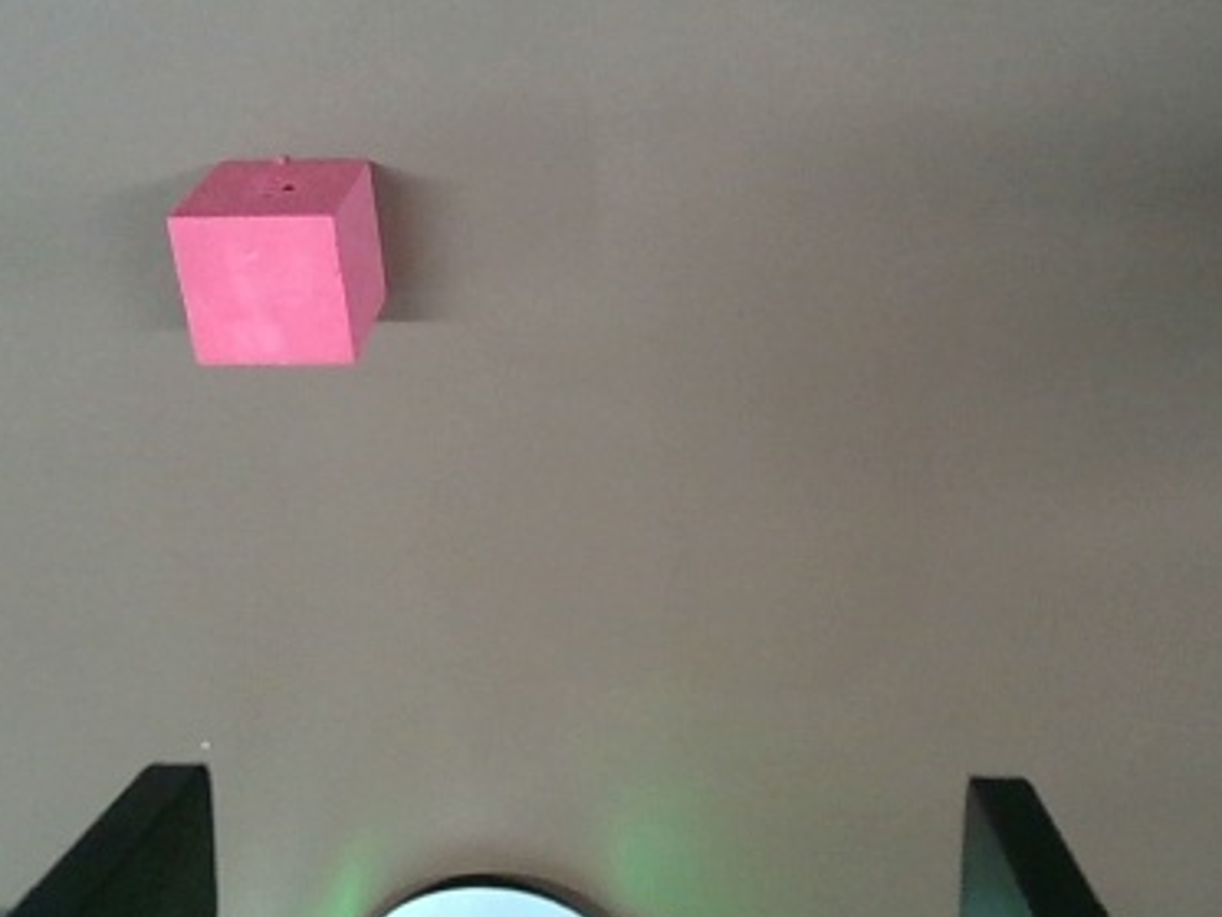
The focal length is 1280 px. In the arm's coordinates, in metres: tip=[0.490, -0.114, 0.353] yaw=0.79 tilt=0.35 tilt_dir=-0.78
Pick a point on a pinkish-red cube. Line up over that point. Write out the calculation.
Pinkish-red cube: at (280, 267)
Where the gripper would land: (640, 130)
Offset right in the picture ≈ -0.129 m
Offset up in the picture ≈ -0.032 m
Picture right, in the arm's axes = (cos(yaw), sin(yaw)) = (cos(0.79), sin(0.79)) = (0.704, 0.710)
Picture up, in the arm's axes = (-sin(yaw), cos(yaw)) = (-0.710, 0.704)
Move = offset right × picture right + offset up × picture up = -0.129 × (0.704, 0.710) + (-0.032) × (-0.710, 0.704) = (-0.068, -0.114) m
Target = tip + move = (0.490, -0.114) + (-0.068, -0.114) = (0.422, -0.228) m
Distance to move = √((-0.068)² + (-0.114)²) = 0.133 m
Lined up before moving (within 0.02 m)? 0.133 ≥ 0.02, so no
